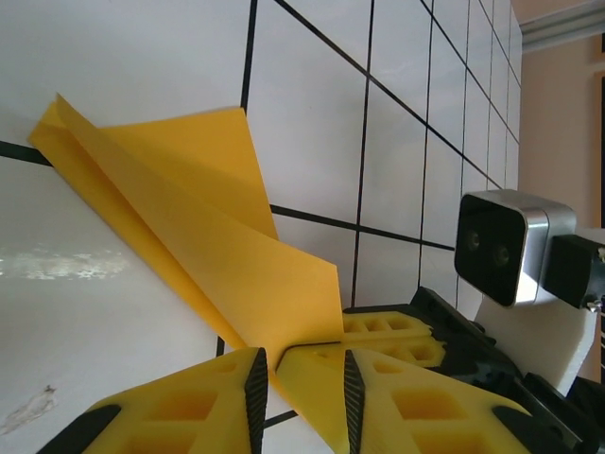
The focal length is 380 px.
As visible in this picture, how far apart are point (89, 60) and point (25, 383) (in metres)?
0.096

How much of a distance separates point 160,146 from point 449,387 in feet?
0.381

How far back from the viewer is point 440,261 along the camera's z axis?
1.139 feet

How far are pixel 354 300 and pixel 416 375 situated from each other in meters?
0.158

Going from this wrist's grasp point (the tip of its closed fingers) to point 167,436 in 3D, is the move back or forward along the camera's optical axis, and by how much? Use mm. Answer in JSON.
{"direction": "back", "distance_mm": 35}

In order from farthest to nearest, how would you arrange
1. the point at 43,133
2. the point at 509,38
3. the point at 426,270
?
the point at 509,38 → the point at 426,270 → the point at 43,133

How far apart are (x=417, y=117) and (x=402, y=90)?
0.032 meters

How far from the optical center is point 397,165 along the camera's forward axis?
27.6 cm

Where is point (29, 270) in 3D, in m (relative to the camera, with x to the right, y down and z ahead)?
(-0.075, 0.011, 0.103)

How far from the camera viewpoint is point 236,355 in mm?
86

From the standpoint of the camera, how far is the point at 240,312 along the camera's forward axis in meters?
0.132

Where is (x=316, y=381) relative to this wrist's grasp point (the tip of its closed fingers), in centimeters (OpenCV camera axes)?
(0.4, 2.1, 4.1)

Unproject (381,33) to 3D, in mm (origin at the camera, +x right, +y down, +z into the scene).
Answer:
(56, -135, 257)

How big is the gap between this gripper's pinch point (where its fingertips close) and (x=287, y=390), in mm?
55

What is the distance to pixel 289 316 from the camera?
0.136 m

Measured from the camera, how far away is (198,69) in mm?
144

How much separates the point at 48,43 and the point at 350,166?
0.159 m

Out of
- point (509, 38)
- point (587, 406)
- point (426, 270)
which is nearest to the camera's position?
point (587, 406)

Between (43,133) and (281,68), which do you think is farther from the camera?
(281,68)

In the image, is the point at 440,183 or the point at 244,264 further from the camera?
the point at 440,183

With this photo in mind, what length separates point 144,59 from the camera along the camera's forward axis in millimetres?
127

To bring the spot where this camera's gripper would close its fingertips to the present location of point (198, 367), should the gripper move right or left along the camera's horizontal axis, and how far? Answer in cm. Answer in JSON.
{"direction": "left", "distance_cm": 2.3}

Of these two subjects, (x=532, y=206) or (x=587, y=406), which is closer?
(x=532, y=206)

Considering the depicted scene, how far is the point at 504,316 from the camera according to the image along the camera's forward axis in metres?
0.169

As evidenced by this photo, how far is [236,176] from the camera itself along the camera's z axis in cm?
15.9

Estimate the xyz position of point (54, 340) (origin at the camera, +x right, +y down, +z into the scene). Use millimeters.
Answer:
(-72, 32, 108)
